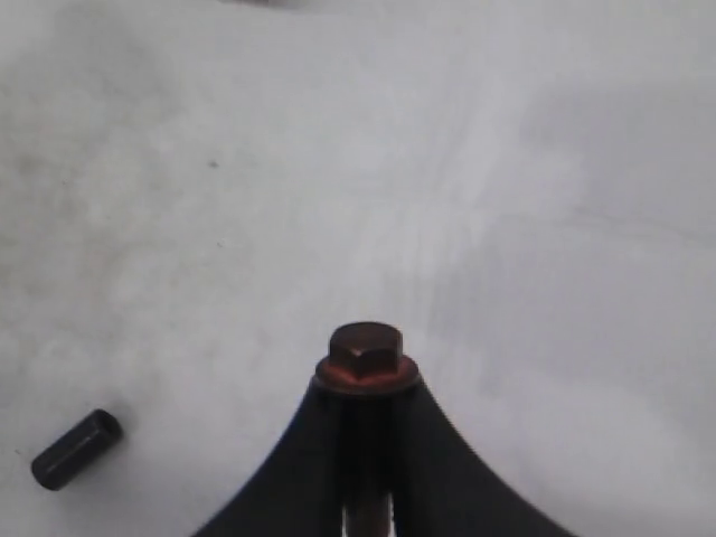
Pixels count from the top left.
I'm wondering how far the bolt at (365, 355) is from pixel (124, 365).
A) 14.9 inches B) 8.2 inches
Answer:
B
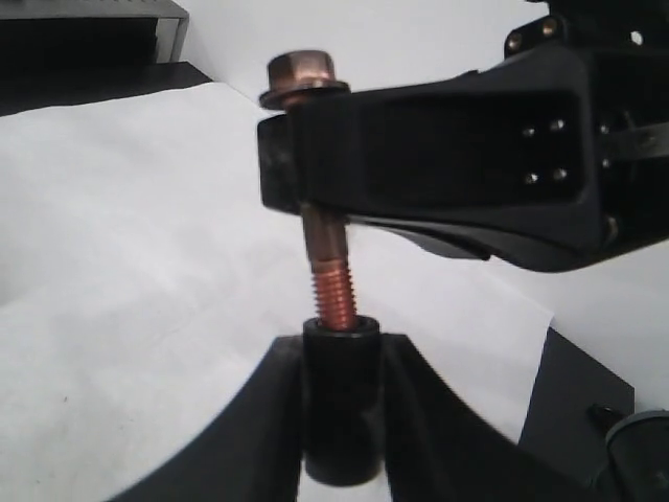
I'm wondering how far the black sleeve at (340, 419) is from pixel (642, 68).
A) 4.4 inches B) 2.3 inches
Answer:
A
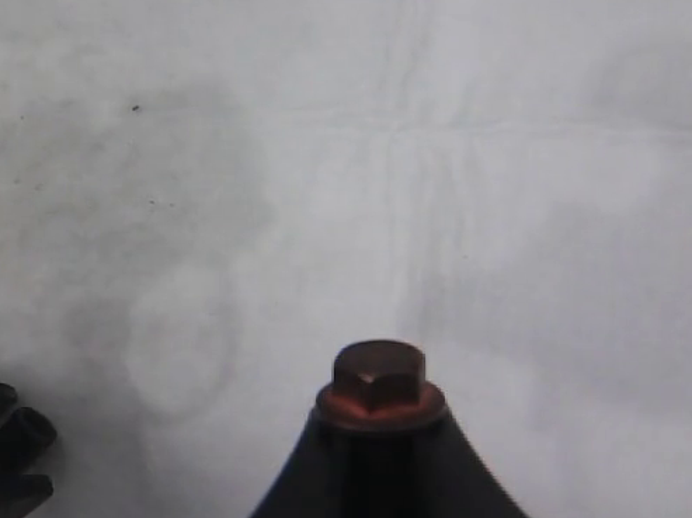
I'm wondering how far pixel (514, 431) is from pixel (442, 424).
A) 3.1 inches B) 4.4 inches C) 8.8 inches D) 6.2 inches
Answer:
D
